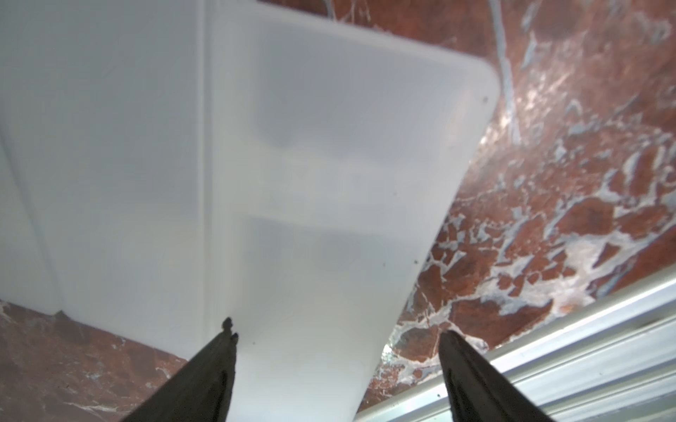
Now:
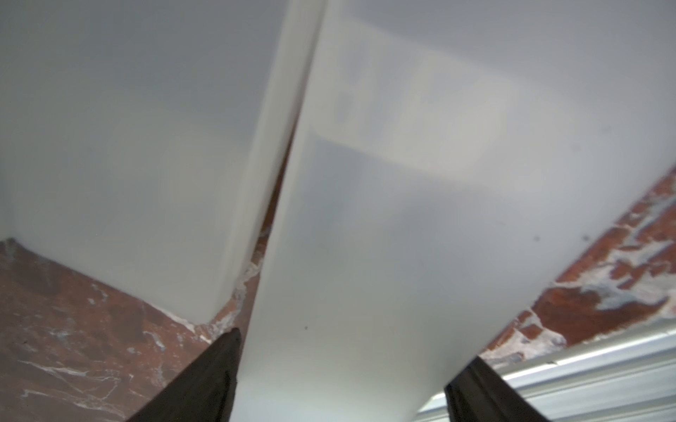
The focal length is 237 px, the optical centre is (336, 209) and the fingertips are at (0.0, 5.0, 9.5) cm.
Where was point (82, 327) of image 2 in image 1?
[109, 368]
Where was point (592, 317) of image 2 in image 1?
[499, 322]
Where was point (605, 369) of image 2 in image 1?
[528, 366]
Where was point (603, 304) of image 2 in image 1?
[503, 310]
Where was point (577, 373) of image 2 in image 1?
[508, 372]
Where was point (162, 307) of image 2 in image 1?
[168, 350]
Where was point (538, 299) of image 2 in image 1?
[450, 311]
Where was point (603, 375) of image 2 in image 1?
[530, 372]
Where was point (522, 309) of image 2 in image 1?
[442, 321]
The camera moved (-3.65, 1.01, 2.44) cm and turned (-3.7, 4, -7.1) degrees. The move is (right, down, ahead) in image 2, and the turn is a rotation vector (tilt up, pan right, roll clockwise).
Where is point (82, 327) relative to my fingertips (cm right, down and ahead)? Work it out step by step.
In image 1: (109, 368)
Lens distortion: small
Corrected for the turn = (109, 368) rotated by (3.7, -4, 7.1) degrees = (66, 327)
Shift in x = 66 - 82 = -16 px
Pixels from centre = 66 - 336 = -270 px
Depth = (focal length * move right - pixels from centre * move ahead) / shift = (237 * (-3.65) - (-270) * 2.44) / (-16) = (-865.05 - (-658.8)) / (-16) = -206.25 / (-16) = 12.9 cm
Right of the camera ~ -13.9 cm
Down from the camera ~ 6.0 cm
Offset = (right, down, depth) - fingertips = (-13.9, 6.0, 12.9) - (0.0, 5.0, 9.5) = (-13.9, 1.0, 3.4) cm
Between the fingers? no
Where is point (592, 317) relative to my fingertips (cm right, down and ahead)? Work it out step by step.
In image 1: (499, 322)
Lens distortion: small
Corrected for the turn = (499, 322) rotated by (3.7, -4, 7.1) degrees = (458, 316)
Shift in x = 458 - 592 = -134 px
Pixels from centre = 458 - 336 = 122 px
Depth = (focal length * move right - pixels from centre * move ahead) / shift = (237 * (-3.65) - 122 * 2.44) / (-134) = (-865.05 - 297.68) / (-134) = -1162.73 / (-134) = 8.7 cm
Right of the camera ~ 9.4 cm
Down from the camera ~ 3.7 cm
Offset = (right, down, depth) - fingertips = (9.4, 3.7, 8.7) - (0.0, 5.0, 9.5) = (9.4, -1.3, -0.8) cm
Between the fingers? no
